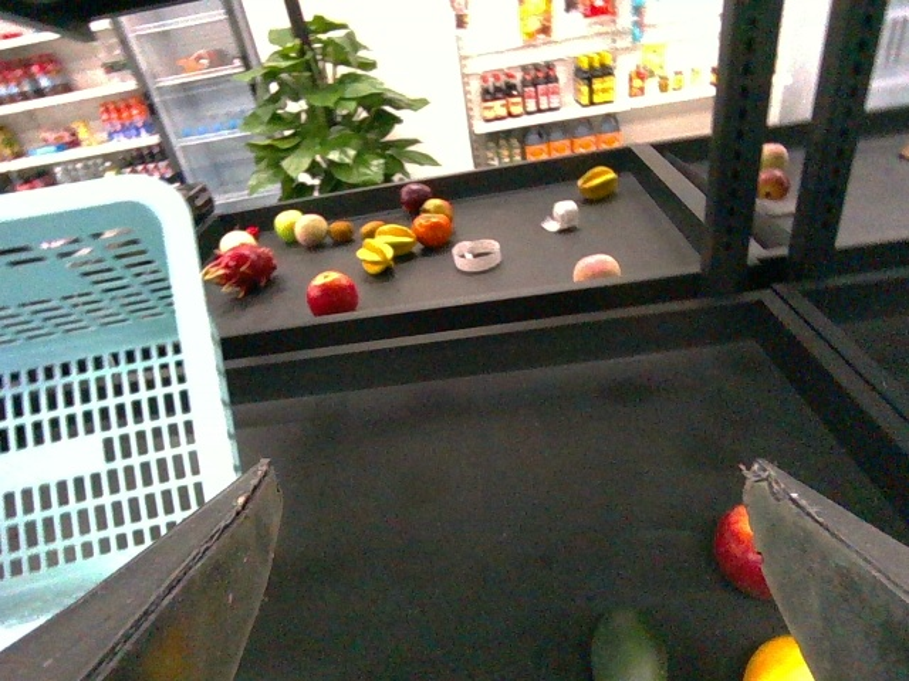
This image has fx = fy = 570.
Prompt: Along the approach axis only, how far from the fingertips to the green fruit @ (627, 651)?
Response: 17.7 centimeters

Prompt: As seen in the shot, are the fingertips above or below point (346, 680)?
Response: above

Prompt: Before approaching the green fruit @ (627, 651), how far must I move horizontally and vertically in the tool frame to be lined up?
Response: right: 12.2 centimeters and down: 34.4 centimeters

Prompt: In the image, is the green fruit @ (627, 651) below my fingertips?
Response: yes

